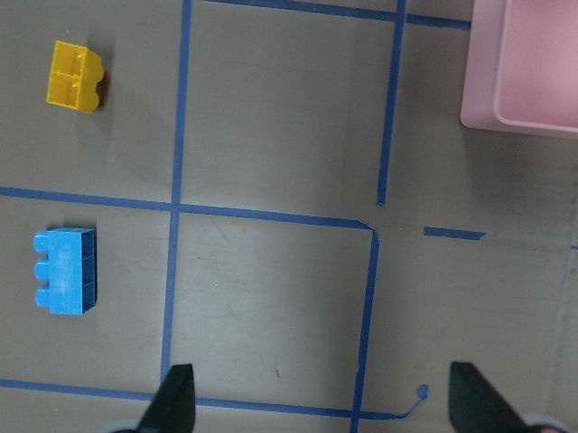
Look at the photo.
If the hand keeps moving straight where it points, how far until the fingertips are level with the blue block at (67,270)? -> 30.1 centimetres
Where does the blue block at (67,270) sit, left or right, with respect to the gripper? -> Left
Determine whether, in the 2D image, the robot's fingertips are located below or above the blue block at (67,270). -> Below
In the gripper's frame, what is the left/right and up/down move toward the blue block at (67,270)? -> Left: 26.4 centimetres, down: 3.5 centimetres
